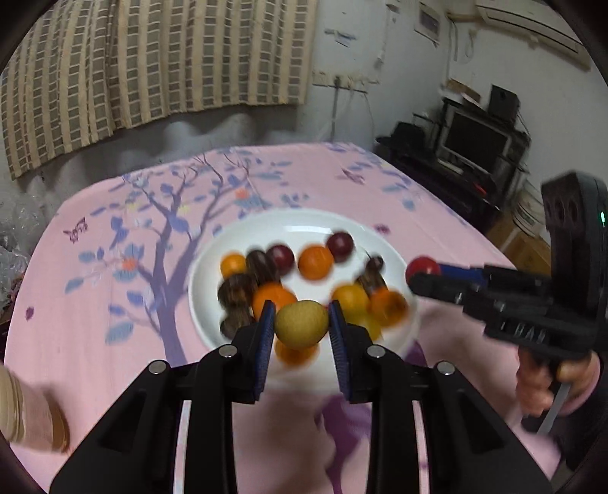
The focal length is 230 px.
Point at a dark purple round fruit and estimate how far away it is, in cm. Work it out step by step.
Pixel: (341, 244)
Edges: (334, 233), (348, 258)
Apparent size = √((348 − 334)² + (258 − 233)²) = 29 px
True size ≈ 3.6 cm
Distance = focal length × true size / apparent size = 230 × 3.6 / 29 = 28.6 cm
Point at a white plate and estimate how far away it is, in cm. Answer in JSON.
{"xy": [296, 228], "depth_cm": 33.8}
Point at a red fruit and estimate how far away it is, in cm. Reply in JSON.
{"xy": [421, 265], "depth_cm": 15.6}
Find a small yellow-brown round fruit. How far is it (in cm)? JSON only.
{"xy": [300, 325], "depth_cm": 10.4}
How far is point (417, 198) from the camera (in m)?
0.456
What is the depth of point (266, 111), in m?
0.916
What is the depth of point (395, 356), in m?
0.074
